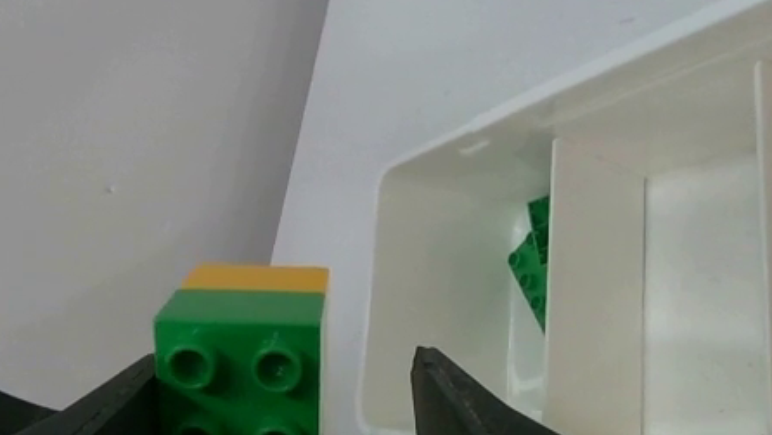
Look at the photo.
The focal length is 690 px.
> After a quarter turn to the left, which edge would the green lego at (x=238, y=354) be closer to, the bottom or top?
Bottom.
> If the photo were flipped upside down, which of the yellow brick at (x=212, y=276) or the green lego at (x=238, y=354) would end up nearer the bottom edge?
The yellow brick.
